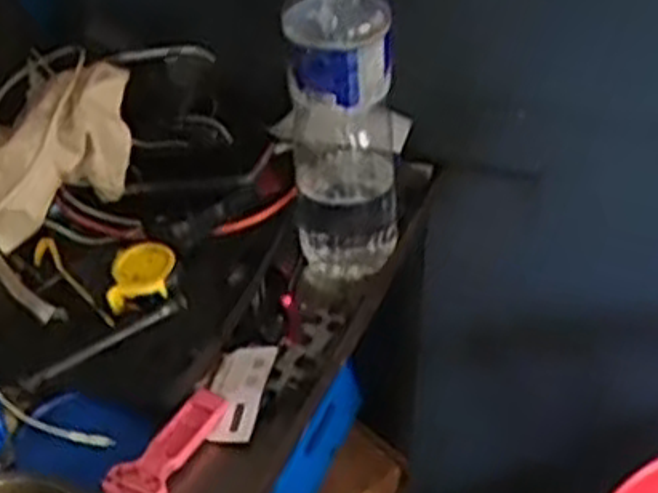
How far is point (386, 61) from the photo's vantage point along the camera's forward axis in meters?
0.84

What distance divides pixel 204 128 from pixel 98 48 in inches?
5.14

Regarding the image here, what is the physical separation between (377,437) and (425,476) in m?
0.10

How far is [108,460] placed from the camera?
0.78 metres

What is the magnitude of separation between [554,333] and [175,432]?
1.710 feet

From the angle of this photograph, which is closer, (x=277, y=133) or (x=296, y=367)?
(x=296, y=367)

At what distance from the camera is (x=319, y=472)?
121.3 centimetres

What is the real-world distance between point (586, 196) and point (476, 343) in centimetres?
25.5

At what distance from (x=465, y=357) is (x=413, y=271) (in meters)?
0.14

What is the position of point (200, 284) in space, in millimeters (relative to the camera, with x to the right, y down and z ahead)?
(-106, 31, 851)

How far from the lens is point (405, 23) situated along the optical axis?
3.058ft

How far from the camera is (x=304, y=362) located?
2.809ft

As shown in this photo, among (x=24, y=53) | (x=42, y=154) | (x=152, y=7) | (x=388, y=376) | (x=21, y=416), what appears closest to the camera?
(x=21, y=416)

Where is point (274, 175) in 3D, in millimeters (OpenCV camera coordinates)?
(-52, -67, 982)

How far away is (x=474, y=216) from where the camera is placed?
1.08m

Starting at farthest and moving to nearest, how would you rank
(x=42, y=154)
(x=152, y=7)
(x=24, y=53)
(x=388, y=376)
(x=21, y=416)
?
(x=388, y=376), (x=152, y=7), (x=24, y=53), (x=42, y=154), (x=21, y=416)

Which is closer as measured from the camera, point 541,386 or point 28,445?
point 28,445

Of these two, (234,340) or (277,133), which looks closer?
(234,340)

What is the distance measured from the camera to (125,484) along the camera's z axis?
29.26 inches

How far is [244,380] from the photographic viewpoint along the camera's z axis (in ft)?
2.70

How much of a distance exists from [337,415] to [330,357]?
0.39 meters

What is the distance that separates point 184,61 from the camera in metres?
1.00

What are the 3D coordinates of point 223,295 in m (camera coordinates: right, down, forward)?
(-0.089, 0.041, 0.871)
